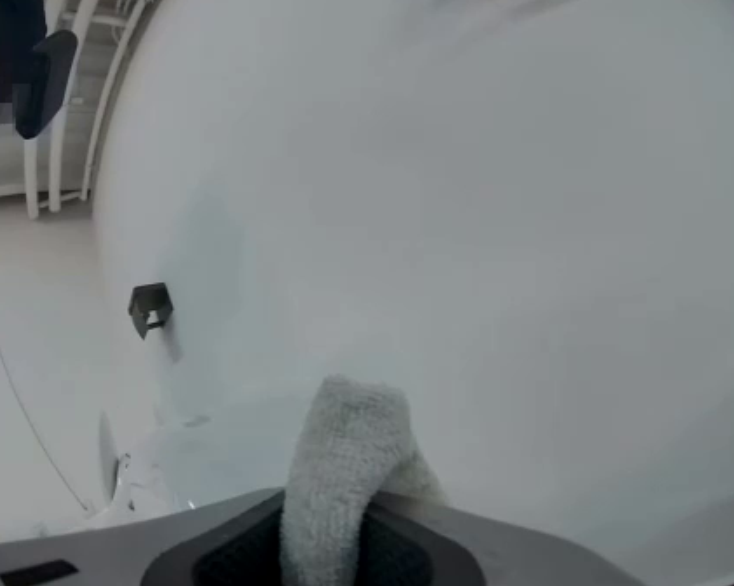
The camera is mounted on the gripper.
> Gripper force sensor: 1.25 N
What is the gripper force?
1.25 N
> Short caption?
Gripper holding a fluffy cloth
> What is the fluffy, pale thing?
It is a grey-white cloth, probably a towel or rag.
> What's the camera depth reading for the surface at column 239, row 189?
~52.2 cm
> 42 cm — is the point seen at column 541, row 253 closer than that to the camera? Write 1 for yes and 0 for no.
1
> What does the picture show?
A dark gripper holds a fluffy grey-white cloth in front of a large, smooth pale surface, with a small dark fitting and white pipes off to the left.
